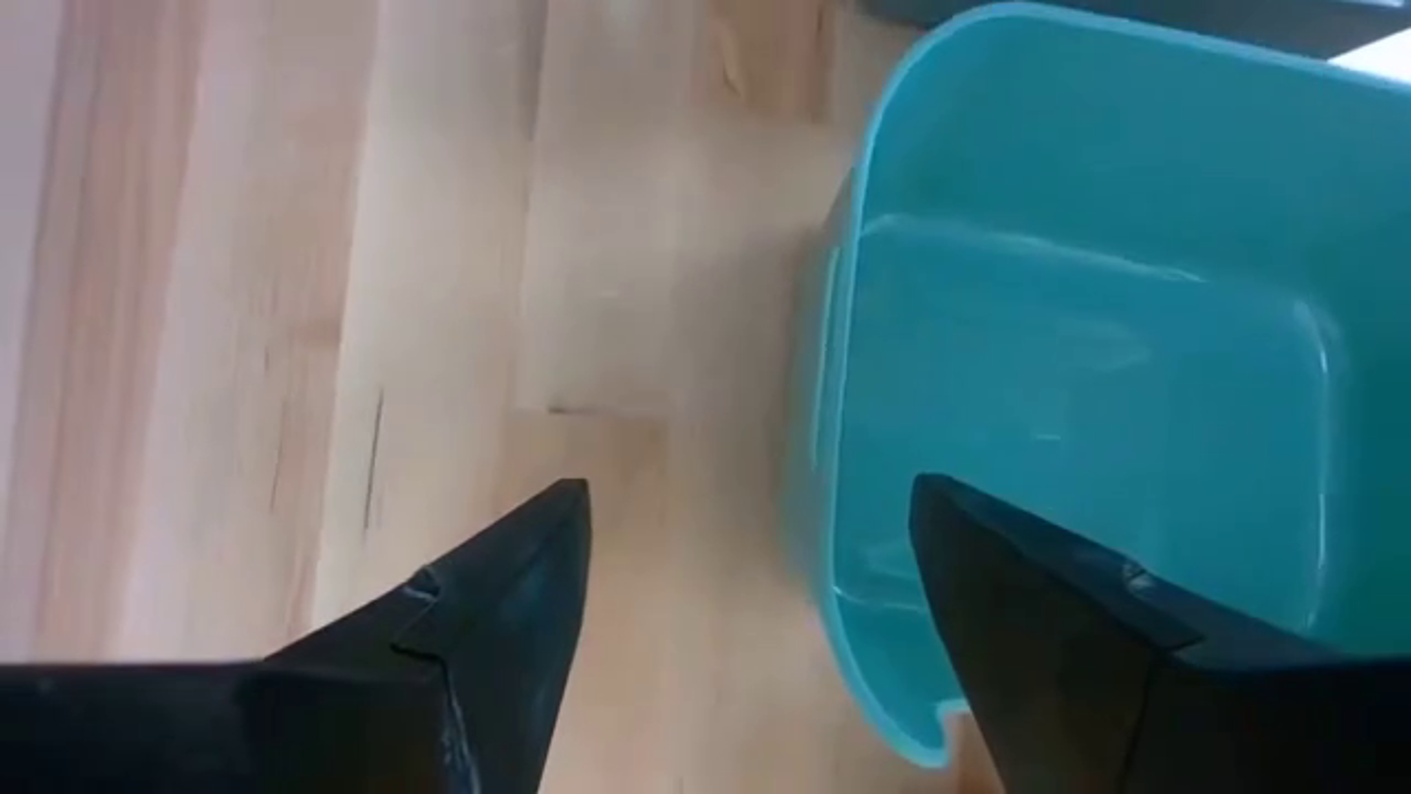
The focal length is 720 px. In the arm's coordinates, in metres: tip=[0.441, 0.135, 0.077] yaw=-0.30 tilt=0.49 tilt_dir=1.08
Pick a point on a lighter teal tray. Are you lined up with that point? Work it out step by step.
Lighter teal tray: pixel (1083, 378)
Where the gripper would land: (713, 503)
Offset right in the picture ~ 0.113 m
Offset up in the picture ~ 0.037 m
Picture right, in the arm's axes = (cos(yaw), sin(yaw)) = (cos(-0.30), sin(-0.30)) = (0.955, -0.296)
Picture up, in the arm's axes = (-sin(yaw), cos(yaw)) = (0.296, 0.955)
Move = offset right * picture right + offset up * picture up = 0.113 * (0.955, -0.296) + 0.037 * (0.296, 0.955) = (0.119, 0.002) m
Target = tip + move = (0.441, 0.135) + (0.119, 0.002) = (0.560, 0.137) m
Distance to move = sqrt(0.119**2 + 0.002**2) = 0.119 m
Lined up (within 0.02 m)? 0.119 >= 0.02, so no
